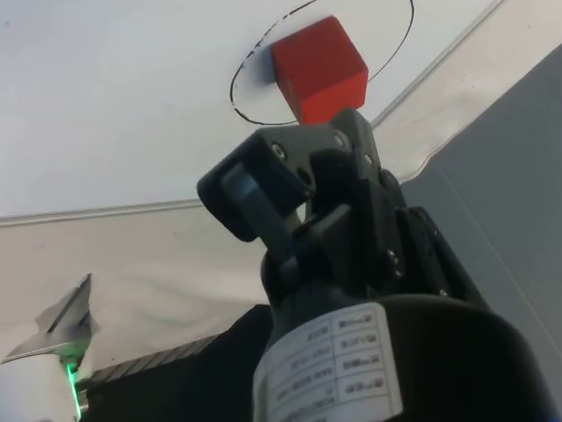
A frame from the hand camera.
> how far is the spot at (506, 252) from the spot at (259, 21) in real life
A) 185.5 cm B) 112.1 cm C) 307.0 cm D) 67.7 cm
B) 112.1 cm
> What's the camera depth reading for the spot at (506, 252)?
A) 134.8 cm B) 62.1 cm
A) 134.8 cm
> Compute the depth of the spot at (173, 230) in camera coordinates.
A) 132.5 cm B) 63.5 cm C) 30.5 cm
B) 63.5 cm
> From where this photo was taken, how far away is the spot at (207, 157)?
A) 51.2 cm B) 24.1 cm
A) 51.2 cm
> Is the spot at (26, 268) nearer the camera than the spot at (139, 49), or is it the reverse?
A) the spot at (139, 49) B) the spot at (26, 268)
A) the spot at (139, 49)
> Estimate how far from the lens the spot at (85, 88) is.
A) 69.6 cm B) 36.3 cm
B) 36.3 cm
